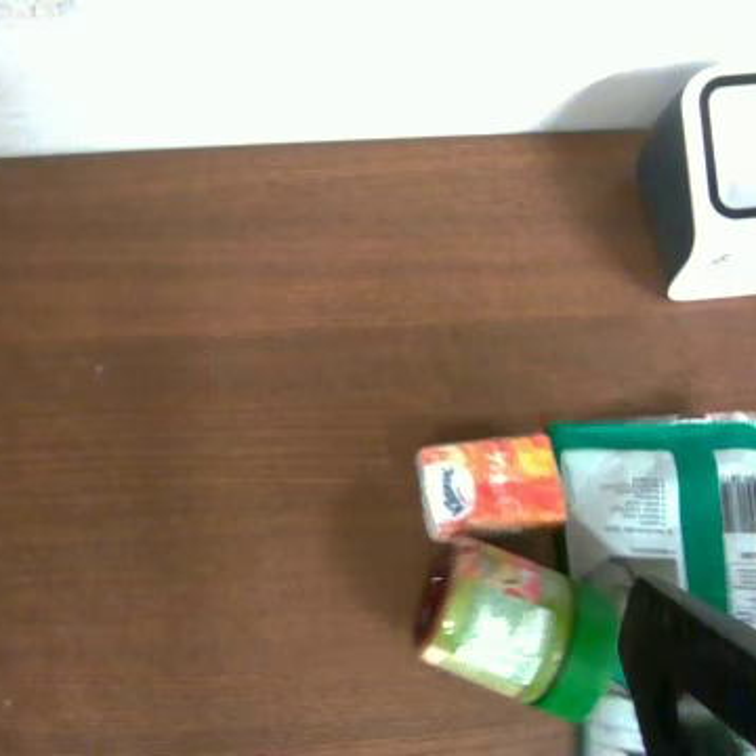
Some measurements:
Query: To move the green-lidded jar at (519, 626) off the picture by the shortest route, should it be slid left or right?
Result: right
Query: Which way should a wrist camera swing, right or left, to re-center its view from the small orange tissue pack at (490, 484) to the white barcode scanner at (738, 166)?
Result: right
Query: After spinning the image half a turn, is the green-and-white plastic packet at (700, 502) on the right-hand side?
Result: no
Query: To grab the white barcode scanner at (738, 166) from the side while staying clear of the green-lidded jar at (519, 626), approach from its right or left side, camera's view?
Result: right
Query: To pan the camera from the green-and-white plastic packet at (700, 502) toward the small orange tissue pack at (490, 484), which way should it turn, left or right?
Result: left
